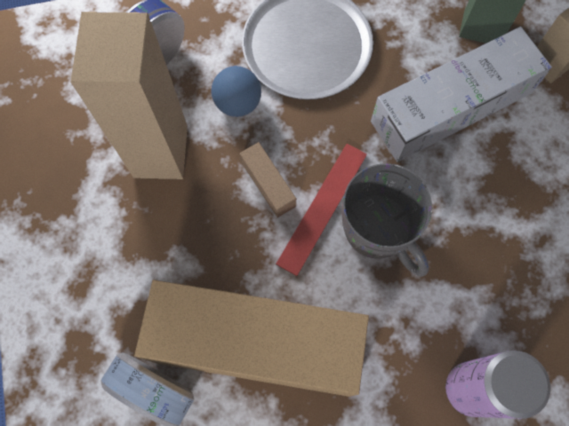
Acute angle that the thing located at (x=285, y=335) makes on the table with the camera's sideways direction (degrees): 9
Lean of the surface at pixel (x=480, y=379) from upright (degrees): 1
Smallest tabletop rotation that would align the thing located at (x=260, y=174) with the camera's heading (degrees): 32
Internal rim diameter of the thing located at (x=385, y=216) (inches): 3
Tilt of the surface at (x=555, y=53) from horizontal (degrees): 90
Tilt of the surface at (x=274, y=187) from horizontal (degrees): 0
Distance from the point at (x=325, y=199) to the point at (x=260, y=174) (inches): 3
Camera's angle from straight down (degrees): 18
